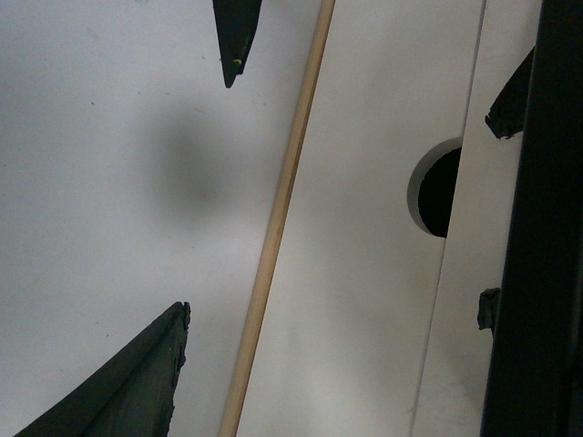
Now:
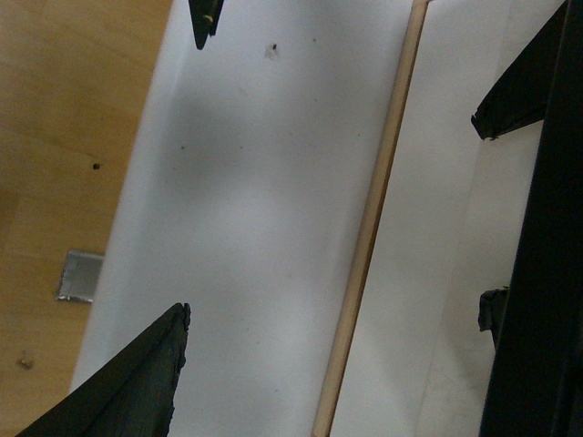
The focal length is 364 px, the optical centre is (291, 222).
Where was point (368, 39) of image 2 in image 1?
out of view
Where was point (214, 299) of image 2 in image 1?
[57, 290]
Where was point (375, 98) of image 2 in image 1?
[281, 63]
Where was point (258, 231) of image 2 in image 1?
[122, 207]
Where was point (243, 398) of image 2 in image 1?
hidden
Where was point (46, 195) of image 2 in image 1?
out of view
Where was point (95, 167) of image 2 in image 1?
hidden
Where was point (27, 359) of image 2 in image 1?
out of view
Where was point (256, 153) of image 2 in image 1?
[117, 111]
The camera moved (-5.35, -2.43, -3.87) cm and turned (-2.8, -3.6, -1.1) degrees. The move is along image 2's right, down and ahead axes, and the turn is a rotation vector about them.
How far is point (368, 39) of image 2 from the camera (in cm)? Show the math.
Same point in image 1: out of view, so can't triangulate
Depth by eye ≈ 26.8 cm
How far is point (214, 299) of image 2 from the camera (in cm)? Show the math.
Same point in image 1: (57, 290)
Lens distortion: small
With the camera's turn undone = (57, 290) rotated by (2.8, 3.6, 1.1) degrees = (89, 266)
Disparity in x = 89 - 214 = -125 px
Pixels from centre = 89 - 291 = -202 px
Depth = (focal length · move right - pixels from centre · move ahead) / disparity = (364 · (-5.35) - (-202) · (-3.87)) / (-125) = (-1947.4 - 781.74) / (-125) = -2729.14 / (-125) = 21.8 cm
